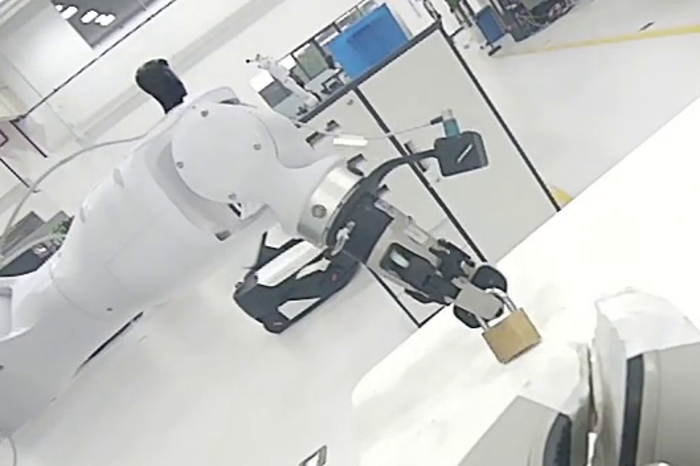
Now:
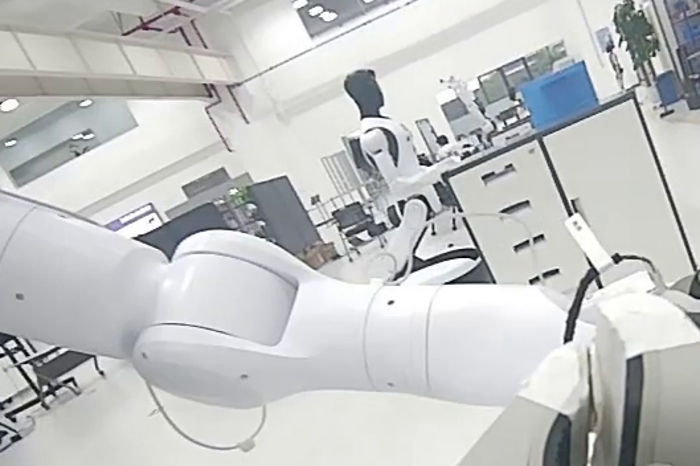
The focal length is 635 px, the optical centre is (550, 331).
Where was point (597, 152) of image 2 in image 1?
[418, 91]
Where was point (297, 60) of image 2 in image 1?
[82, 75]
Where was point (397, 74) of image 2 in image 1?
[199, 67]
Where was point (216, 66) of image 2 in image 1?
out of view
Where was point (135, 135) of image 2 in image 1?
out of view
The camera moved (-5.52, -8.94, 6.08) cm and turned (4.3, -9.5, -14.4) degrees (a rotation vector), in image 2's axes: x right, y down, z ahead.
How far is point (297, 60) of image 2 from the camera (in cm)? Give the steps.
In image 1: (82, 75)
Lens distortion: too large to triangulate
Depth ~ 601.0 cm
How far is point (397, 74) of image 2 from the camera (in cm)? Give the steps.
In image 1: (199, 67)
Lens distortion: too large to triangulate
Depth ~ 611.6 cm
